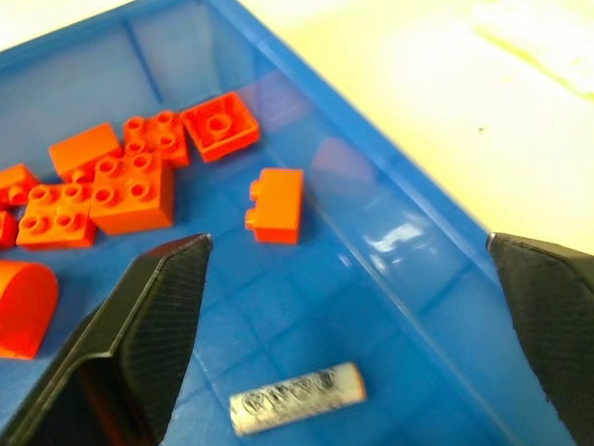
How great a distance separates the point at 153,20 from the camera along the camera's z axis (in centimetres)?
17.7

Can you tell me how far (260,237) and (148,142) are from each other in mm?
77

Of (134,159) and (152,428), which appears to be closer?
(152,428)

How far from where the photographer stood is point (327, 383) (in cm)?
13.7

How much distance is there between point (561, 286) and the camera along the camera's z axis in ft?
0.237

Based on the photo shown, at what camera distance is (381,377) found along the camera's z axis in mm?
141

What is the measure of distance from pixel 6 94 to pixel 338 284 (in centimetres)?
16.7

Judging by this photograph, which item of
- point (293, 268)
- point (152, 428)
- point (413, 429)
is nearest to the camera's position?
point (152, 428)

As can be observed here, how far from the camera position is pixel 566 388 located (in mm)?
70

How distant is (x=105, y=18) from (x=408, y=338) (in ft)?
0.625

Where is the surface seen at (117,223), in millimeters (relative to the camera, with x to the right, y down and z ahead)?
(-80, 0, 166)

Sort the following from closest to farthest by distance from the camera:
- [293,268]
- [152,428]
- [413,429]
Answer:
[152,428] → [413,429] → [293,268]

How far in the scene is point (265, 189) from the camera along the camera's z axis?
171 mm

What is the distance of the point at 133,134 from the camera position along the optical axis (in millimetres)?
187

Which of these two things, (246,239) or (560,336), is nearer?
(560,336)

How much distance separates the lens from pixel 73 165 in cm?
17.7

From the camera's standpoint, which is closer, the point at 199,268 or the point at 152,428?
the point at 152,428

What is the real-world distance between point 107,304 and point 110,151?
0.456ft

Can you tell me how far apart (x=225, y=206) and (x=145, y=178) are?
0.038 meters

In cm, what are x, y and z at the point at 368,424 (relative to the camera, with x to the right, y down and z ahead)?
(2.5, 7.1, 13.3)

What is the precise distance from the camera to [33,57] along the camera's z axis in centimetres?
16.0

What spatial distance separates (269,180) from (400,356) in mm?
92

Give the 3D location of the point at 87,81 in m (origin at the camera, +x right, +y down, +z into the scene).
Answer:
(-0.102, -0.069, 0.180)
